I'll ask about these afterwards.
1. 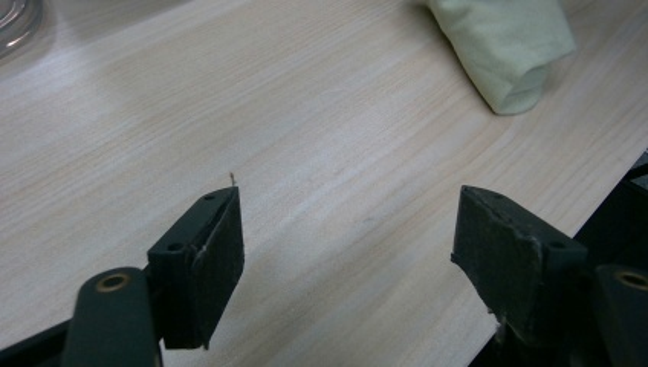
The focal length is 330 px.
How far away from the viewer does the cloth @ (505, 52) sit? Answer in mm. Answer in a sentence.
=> In camera coordinates, the cloth @ (505, 52) has a depth of 156 millimetres.
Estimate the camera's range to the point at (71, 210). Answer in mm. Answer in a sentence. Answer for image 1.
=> From the lens, the point at (71, 210) is about 122 millimetres away.
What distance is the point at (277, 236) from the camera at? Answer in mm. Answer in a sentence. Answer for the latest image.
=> The estimated depth of the point at (277, 236) from the camera is 125 millimetres.
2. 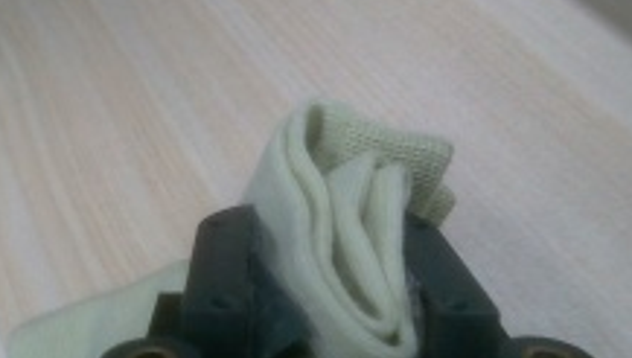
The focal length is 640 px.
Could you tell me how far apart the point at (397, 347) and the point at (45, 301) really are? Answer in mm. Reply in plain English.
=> Straight-line distance, the point at (397, 347) to the point at (45, 301): 107 millimetres.
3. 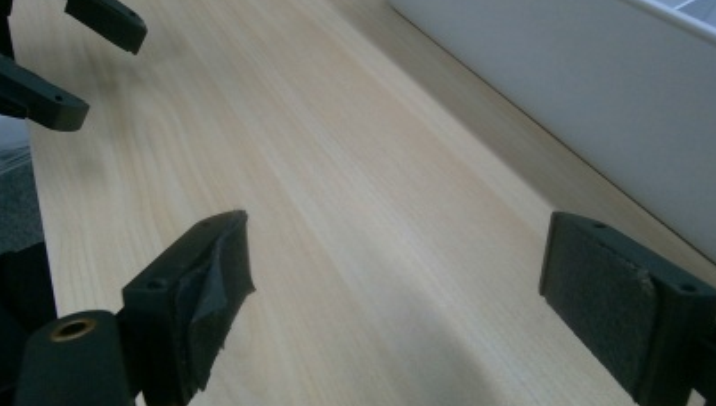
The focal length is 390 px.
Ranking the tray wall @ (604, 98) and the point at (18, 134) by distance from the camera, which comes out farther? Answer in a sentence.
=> In this photo, of the tray wall @ (604, 98) and the point at (18, 134), the more distant one is the point at (18, 134).
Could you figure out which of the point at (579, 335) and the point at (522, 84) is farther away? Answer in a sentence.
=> Of the two, the point at (579, 335) and the point at (522, 84), the farther is the point at (522, 84).
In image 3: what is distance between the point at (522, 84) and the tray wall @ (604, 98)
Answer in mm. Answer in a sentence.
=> A straight line from the point at (522, 84) to the tray wall @ (604, 98) would be 46 millimetres long.
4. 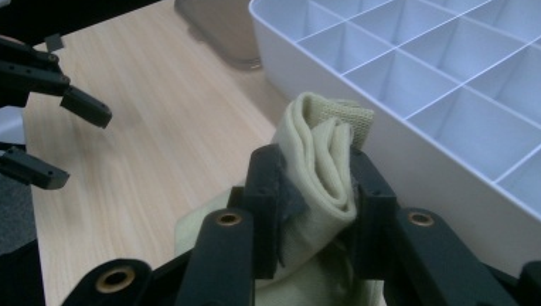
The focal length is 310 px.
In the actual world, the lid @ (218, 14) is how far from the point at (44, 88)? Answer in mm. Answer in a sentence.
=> The estimated distance from the point at (44, 88) to the lid @ (218, 14) is 251 millimetres.
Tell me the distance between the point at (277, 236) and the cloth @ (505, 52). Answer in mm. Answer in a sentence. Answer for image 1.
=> distance from the point at (277, 236) to the cloth @ (505, 52) is roughly 136 millimetres
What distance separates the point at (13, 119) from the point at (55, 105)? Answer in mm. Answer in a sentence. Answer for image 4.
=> The real-world distance between the point at (13, 119) and the point at (55, 105) is approximately 1259 millimetres.
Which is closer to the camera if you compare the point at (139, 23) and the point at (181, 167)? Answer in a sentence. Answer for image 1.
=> Measured from the camera, the closer of the point at (139, 23) and the point at (181, 167) is the point at (181, 167).
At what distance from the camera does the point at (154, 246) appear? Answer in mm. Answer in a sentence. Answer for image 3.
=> The distance between the camera and the point at (154, 246) comes out to 180 millimetres.
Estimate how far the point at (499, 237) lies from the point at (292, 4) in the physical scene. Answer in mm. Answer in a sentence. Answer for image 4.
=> In the real scene, the point at (292, 4) and the point at (499, 237) are separated by 269 millimetres, point to point.
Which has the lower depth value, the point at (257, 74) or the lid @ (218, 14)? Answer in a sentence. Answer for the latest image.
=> From the camera's viewpoint, the closer of the point at (257, 74) and the lid @ (218, 14) is the point at (257, 74).
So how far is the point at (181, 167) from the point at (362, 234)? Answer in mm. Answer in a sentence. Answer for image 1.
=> The 3D distance between the point at (181, 167) and the point at (362, 234) comes to 77 millimetres.
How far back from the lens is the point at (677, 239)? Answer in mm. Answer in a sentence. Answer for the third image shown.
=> Measured from the camera, the point at (677, 239) is 161 millimetres away.
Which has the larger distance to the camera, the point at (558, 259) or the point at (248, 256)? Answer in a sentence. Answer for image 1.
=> Of the point at (558, 259) and the point at (248, 256), the more distant from the viewpoint is the point at (248, 256).
